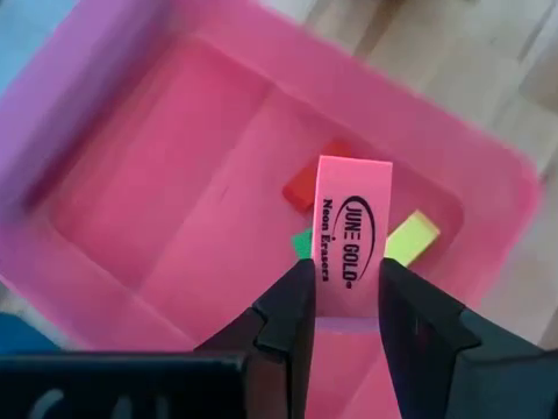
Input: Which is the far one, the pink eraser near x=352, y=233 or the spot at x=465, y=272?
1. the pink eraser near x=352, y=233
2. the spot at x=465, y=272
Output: 2. the spot at x=465, y=272
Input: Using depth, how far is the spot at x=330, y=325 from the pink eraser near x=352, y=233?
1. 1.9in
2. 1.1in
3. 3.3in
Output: 2. 1.1in
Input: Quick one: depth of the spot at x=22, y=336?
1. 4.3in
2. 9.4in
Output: 2. 9.4in
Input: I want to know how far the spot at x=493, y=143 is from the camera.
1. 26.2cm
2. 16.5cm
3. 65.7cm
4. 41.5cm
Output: 2. 16.5cm
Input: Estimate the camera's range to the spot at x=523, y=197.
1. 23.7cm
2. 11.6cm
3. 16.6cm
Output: 3. 16.6cm
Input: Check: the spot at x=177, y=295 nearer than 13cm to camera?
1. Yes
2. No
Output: 2. No
